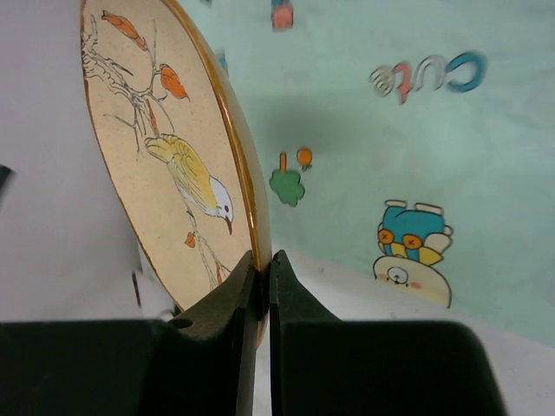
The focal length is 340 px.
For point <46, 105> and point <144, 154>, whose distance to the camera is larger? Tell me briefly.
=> Point <46, 105> is the more distant one.
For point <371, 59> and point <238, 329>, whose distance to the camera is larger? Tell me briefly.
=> Point <371, 59> is the more distant one.
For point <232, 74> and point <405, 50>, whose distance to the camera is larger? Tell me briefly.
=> Point <232, 74> is the more distant one.
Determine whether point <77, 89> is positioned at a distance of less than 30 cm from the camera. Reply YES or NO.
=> NO
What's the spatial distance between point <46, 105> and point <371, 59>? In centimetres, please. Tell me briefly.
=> My estimate is 64.4 cm.
